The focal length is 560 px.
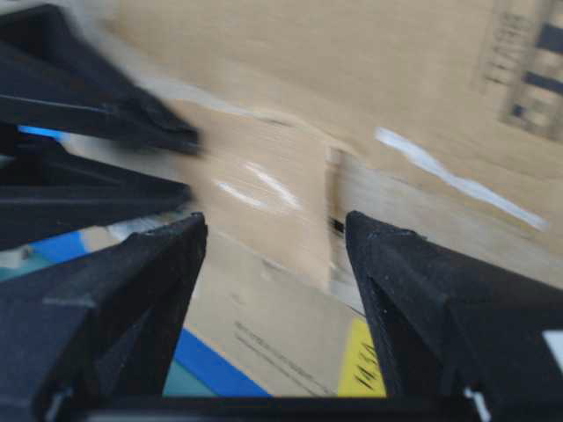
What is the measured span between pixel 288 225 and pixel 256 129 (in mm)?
28

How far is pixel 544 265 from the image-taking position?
112 millimetres

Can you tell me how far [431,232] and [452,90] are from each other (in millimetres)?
33

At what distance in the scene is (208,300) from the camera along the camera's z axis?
213 millimetres

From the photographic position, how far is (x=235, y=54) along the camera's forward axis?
142 mm

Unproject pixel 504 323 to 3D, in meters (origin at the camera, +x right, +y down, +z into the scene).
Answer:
(0.030, 0.015, 0.071)

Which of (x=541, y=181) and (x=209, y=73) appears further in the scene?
(x=209, y=73)

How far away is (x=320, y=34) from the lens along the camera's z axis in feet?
0.407

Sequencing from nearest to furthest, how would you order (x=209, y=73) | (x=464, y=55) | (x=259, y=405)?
(x=259, y=405) < (x=464, y=55) < (x=209, y=73)

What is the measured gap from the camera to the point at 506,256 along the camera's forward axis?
0.116 m

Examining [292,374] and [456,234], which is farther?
[292,374]

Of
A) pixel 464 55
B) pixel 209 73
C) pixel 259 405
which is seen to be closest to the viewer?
pixel 259 405

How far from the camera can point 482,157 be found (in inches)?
4.39

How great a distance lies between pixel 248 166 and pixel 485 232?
67 mm

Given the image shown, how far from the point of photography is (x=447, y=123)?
0.368 ft

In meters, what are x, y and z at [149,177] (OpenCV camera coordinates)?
(-0.037, -0.009, 0.169)

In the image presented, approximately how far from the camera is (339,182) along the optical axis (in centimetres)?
13.8

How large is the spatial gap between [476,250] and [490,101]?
32 millimetres

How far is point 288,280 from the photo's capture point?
17.7 cm

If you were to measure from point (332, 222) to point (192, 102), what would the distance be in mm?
54

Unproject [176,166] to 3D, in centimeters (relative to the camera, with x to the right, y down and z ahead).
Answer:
(-3.0, -1.3, 17.8)

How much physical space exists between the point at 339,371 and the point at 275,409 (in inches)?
4.88

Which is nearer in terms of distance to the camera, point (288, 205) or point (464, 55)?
point (464, 55)
